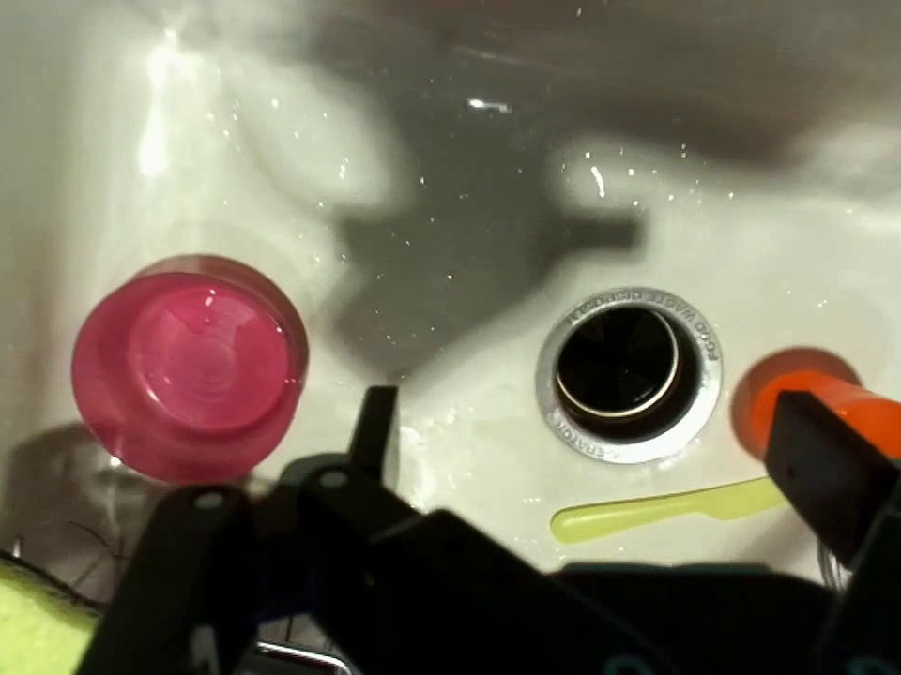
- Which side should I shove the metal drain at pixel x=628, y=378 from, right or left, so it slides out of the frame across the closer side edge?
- left
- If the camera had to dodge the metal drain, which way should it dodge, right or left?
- left
